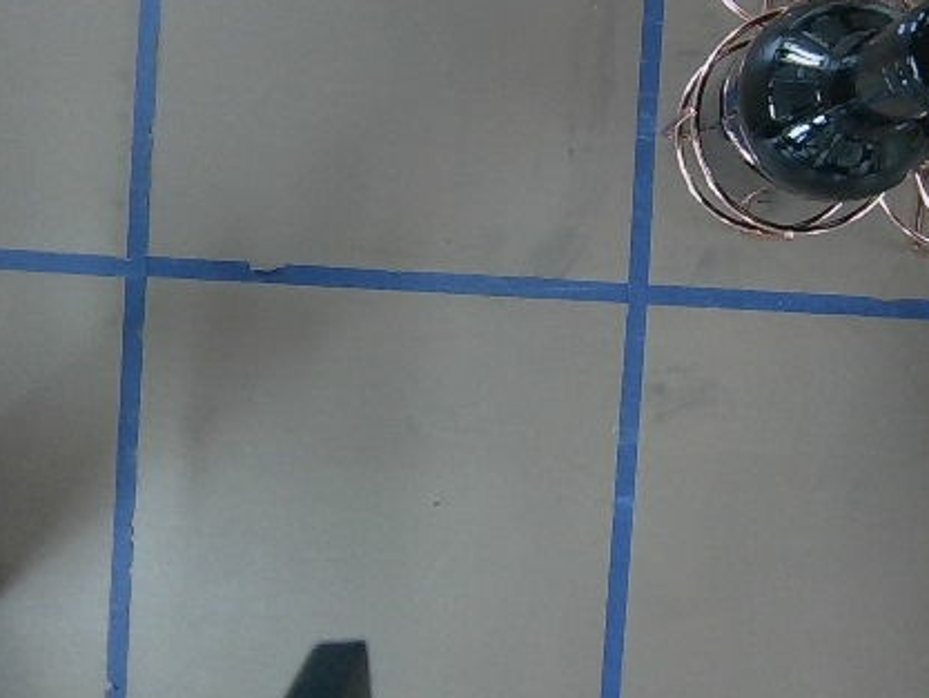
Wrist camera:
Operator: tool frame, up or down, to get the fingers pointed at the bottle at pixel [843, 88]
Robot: up
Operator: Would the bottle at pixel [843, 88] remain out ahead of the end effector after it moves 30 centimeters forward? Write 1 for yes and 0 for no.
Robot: 0
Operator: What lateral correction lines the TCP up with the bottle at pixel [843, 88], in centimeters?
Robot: right 6.2 centimeters
